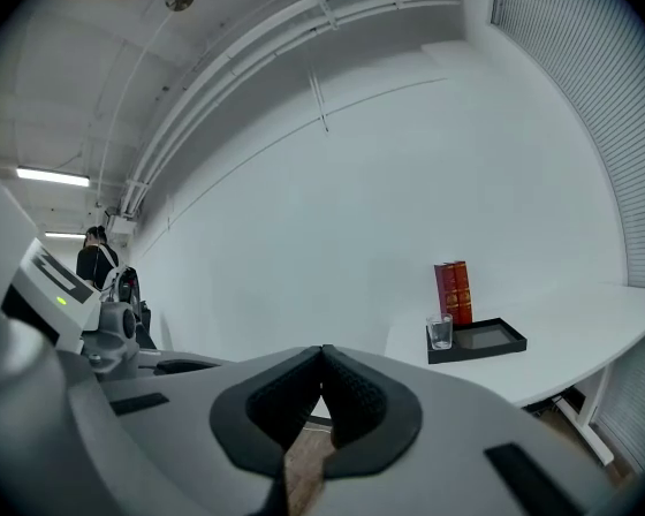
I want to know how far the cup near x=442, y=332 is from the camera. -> Approximately 0.44 metres
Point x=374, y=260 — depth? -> Approximately 0.86 metres
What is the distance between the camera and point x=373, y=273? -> Approximately 0.86 metres
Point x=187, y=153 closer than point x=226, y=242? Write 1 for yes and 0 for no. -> 0
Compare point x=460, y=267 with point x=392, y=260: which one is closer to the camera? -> Point x=460, y=267
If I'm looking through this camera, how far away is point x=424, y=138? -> Approximately 0.74 metres
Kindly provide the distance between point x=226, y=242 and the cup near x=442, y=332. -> Approximately 1.51 metres
